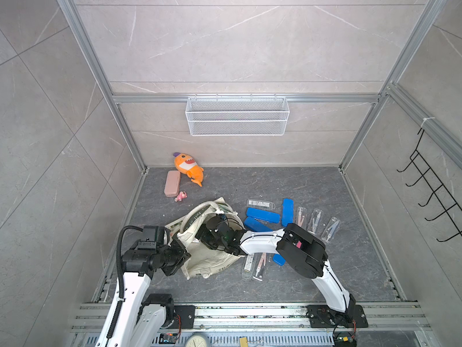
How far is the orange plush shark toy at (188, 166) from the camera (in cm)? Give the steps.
Actual size ≈ 21.2 cm
Edge pixels: (173, 156), (204, 177)
Size in pixels = √((204 - 173)² + (177 - 156)²) = 37 px
Focal length ≈ 210 px
Distance = focal length · actual size / size in pixels = 210 · 21.2 / 37 = 120.3 cm
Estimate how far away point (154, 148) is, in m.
1.170
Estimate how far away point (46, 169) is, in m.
0.632
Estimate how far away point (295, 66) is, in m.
0.843
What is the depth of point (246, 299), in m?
0.791
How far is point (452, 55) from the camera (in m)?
0.652
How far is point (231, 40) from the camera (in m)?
0.771
